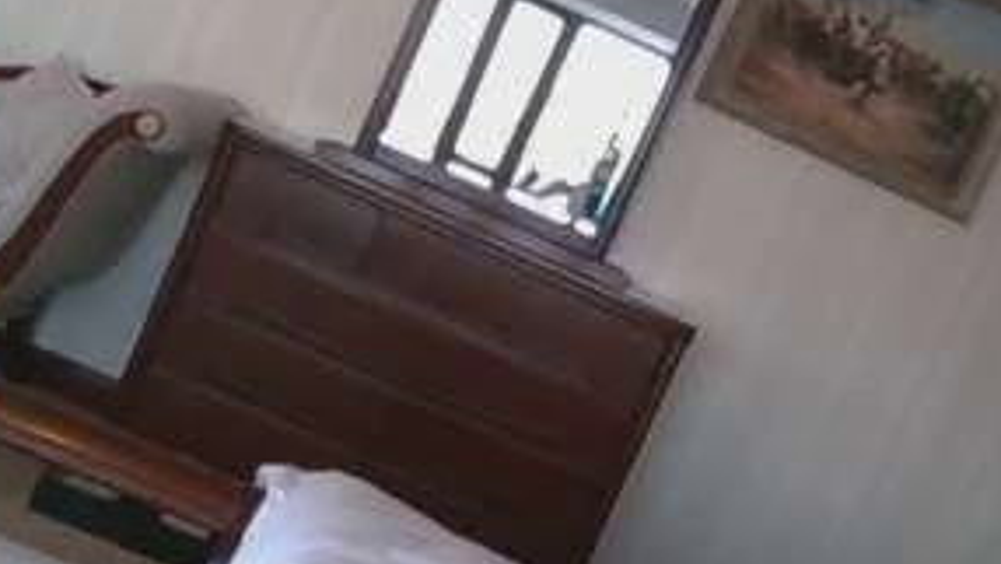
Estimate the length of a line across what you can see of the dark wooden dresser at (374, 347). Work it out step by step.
True span: about 112.8 cm
Edges: (174, 263), (635, 457)
Apparent span = sqrt((635 - 174)^2 + (457 - 263)^2) = 500 px
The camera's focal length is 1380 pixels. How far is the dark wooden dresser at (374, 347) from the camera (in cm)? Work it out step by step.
Distance from the camera = focal length * true span / apparent span = 1380 * 112.8 / 500 = 311.3 cm
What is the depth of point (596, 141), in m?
3.54
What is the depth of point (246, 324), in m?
3.10
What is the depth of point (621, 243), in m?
3.60
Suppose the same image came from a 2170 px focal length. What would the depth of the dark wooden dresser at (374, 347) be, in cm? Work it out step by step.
Distance from the camera = focal length * true span / apparent span = 2170 * 112.8 / 500 = 489.6 cm
